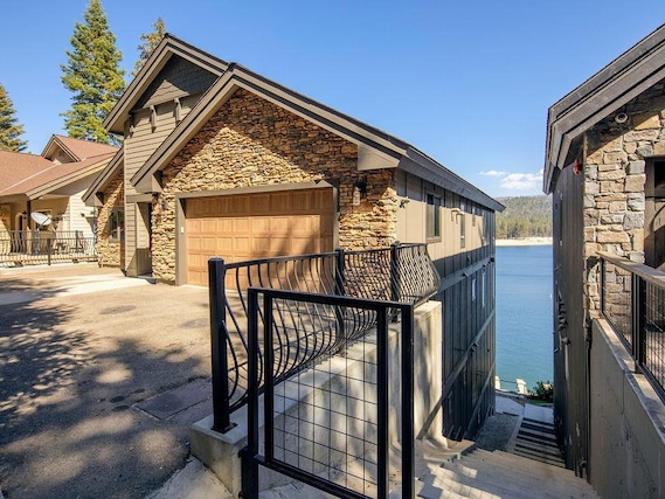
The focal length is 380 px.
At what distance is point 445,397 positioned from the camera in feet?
29.3

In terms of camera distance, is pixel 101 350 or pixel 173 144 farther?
pixel 173 144

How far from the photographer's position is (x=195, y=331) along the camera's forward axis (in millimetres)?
5558

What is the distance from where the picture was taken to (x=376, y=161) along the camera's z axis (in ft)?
21.7

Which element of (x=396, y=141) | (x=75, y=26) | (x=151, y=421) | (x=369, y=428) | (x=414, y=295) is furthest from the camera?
(x=75, y=26)

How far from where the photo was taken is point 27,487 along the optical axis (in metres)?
2.17

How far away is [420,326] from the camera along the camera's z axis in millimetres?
5076

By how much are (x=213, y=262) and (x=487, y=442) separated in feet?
42.3

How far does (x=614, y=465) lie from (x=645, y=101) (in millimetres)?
4234

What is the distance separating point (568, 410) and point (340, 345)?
7.07m

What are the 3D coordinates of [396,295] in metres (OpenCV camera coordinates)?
(0.82, 0.58, 4.95)

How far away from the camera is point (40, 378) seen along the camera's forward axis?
3.73 meters

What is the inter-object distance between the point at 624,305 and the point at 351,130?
4.77 m

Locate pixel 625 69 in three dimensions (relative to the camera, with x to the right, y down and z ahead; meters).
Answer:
(3.51, -2.16, 4.72)

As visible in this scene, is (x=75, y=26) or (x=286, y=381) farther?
(x=75, y=26)

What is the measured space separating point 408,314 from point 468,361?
11.0 meters

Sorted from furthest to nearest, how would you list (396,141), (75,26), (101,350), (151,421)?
(75,26) → (396,141) → (101,350) → (151,421)

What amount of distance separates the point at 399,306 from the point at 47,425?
9.50 feet

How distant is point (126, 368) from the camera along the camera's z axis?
13.3 ft

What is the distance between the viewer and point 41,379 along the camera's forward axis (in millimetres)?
3700

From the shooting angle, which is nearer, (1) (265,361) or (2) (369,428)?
(1) (265,361)

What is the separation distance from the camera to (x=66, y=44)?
27.3 m

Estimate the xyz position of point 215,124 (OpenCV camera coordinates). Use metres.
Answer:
(-2.81, -3.00, 9.08)
